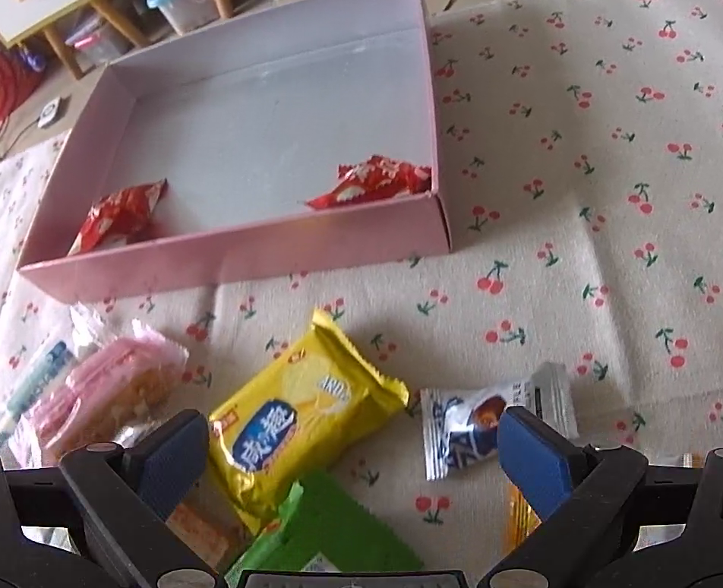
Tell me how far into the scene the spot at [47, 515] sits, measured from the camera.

7.7 cm.

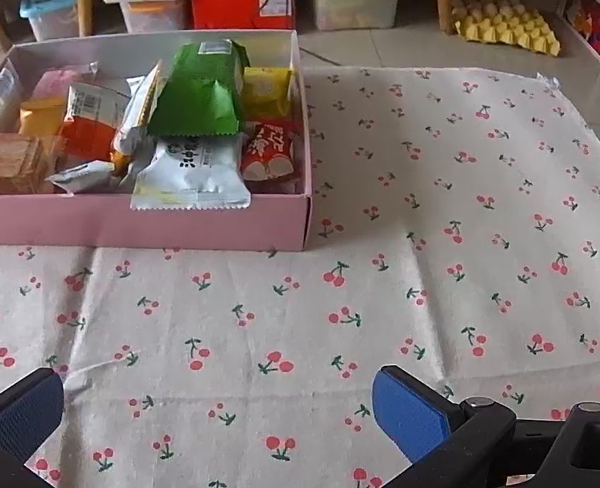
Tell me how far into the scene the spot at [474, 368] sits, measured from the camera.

25.5 cm.

